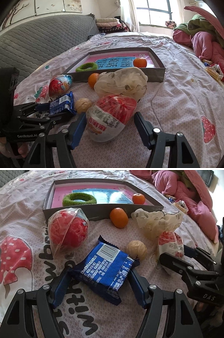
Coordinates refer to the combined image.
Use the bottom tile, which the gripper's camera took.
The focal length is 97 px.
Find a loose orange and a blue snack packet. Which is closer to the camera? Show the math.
Loose orange: pixel (119, 218), depth ≈ 16.3 cm
Blue snack packet: pixel (107, 269), depth ≈ 9.7 cm
Depths: 9.7 < 16.3
Closer: blue snack packet
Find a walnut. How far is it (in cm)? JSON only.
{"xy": [136, 250], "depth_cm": 12.5}
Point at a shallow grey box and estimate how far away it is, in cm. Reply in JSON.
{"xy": [102, 211], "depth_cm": 17.5}
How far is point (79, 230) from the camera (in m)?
0.099
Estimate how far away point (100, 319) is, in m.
0.079
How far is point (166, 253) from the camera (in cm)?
11.1
